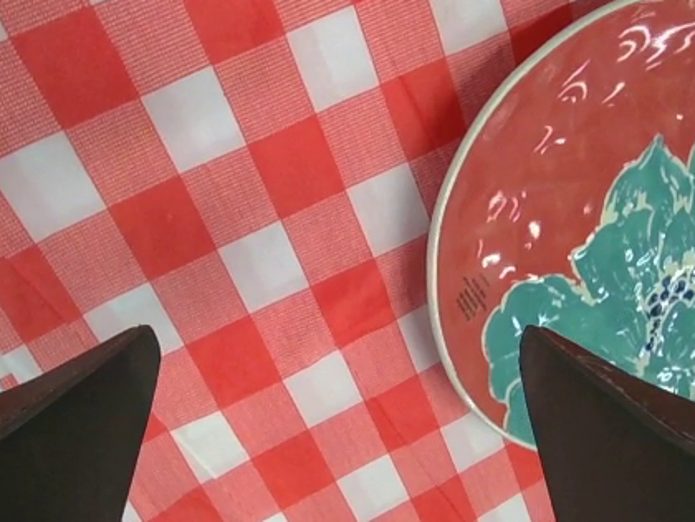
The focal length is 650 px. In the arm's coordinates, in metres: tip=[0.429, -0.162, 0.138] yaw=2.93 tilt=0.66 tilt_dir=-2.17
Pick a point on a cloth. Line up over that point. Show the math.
Cloth: at (167, 95)
Spot straight below the gripper: (257, 232)
Error right in the image ~ -0.031 m
Error up in the image ~ 0.053 m
Image right, in the arm's axes = (cos(yaw), sin(yaw)) = (cos(2.93), sin(2.93)) = (-0.978, 0.210)
Image up, in the arm's axes = (-sin(yaw), cos(yaw)) = (-0.210, -0.978)
Move = error right * image right + error up * image up = -0.031 * (-0.978, 0.210) + 0.053 * (-0.210, -0.978) = (0.019, -0.058) m
New position = tip + move = (0.429, -0.162) + (0.019, -0.058) = (0.448, -0.220) m
Distance to move = sqrt(0.019**2 + (-0.058)**2) = 0.061 m
Already lined up (within 0.02 m)? 0.061 >= 0.02, so no
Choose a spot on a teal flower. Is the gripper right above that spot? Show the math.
Teal flower: at (694, 272)
Spot straight below the gripper: (257, 232)
Error right in the image ~ 0.215 m
Error up in the image ~ -0.035 m
Image right, in the arm's axes = (cos(yaw), sin(yaw)) = (cos(2.93), sin(2.93)) = (-0.978, 0.210)
Image up, in the arm's axes = (-sin(yaw), cos(yaw)) = (-0.210, -0.978)
Move = error right * image right + error up * image up = 0.215 * (-0.978, 0.210) + (-0.035) * (-0.210, -0.978) = (-0.203, 0.079) m
New position = tip + move = (0.429, -0.162) + (-0.203, 0.079) = (0.226, -0.083) m
Distance to move = sqrt((-0.203)**2 + 0.079**2) = 0.218 m
Lined up (within 0.02 m)? 0.218 >= 0.02, so no
